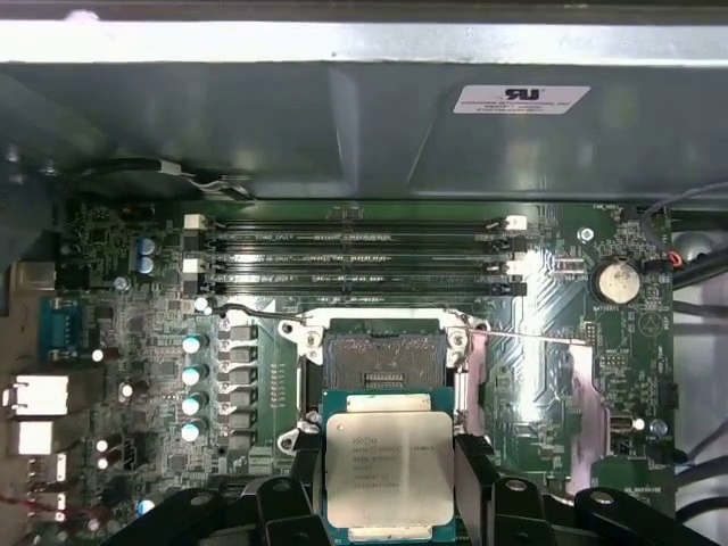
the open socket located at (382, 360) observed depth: 217 millimetres
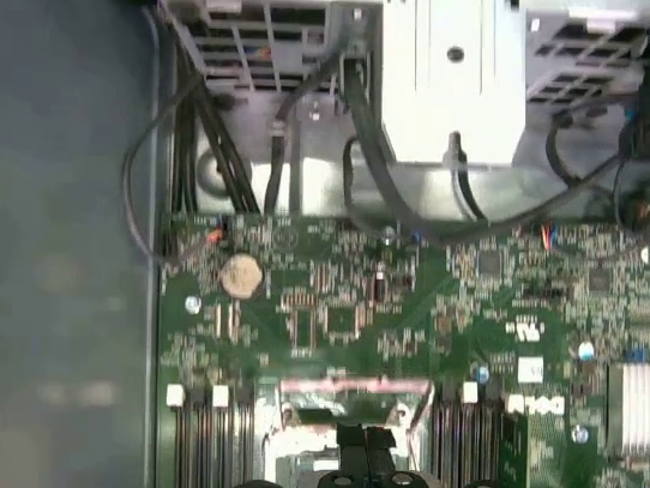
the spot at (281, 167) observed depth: 252 millimetres
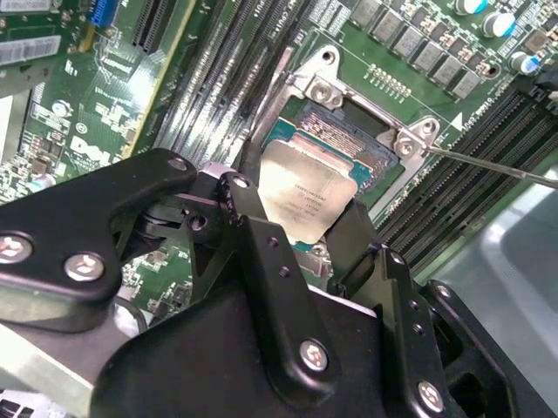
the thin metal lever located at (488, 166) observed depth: 121 millimetres
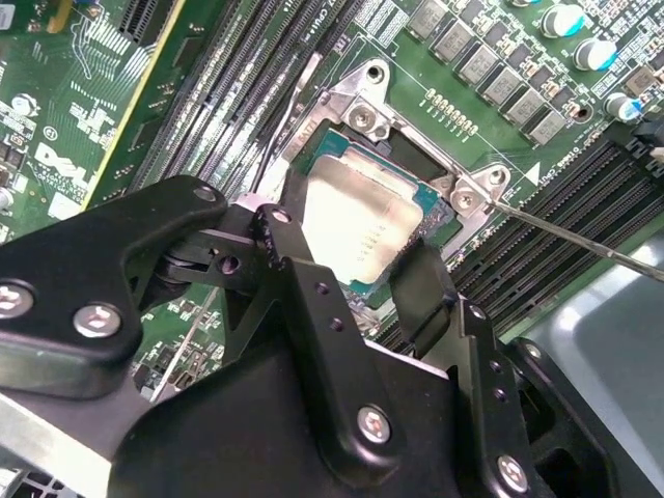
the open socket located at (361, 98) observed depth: 134 millimetres
